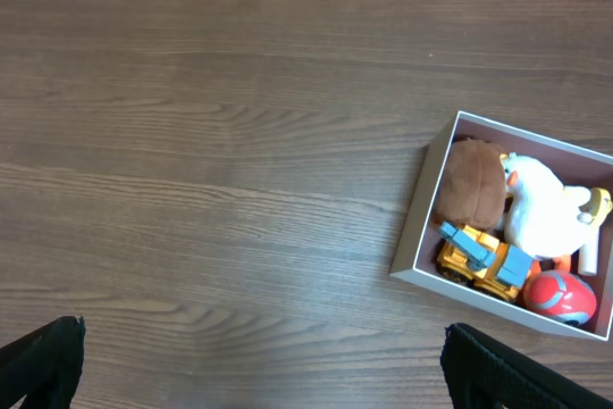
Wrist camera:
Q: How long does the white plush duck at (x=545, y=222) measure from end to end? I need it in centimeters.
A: I'd put the white plush duck at (x=545, y=222) at 10.6 centimeters.
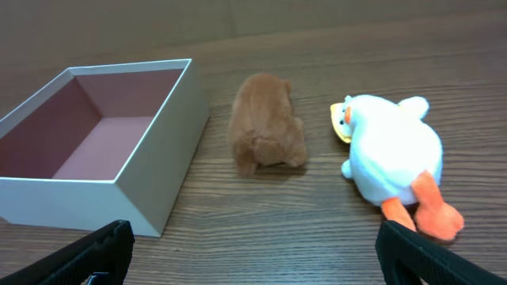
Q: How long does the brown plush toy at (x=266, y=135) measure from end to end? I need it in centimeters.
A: I'd put the brown plush toy at (x=266, y=135) at 10.2 centimeters.
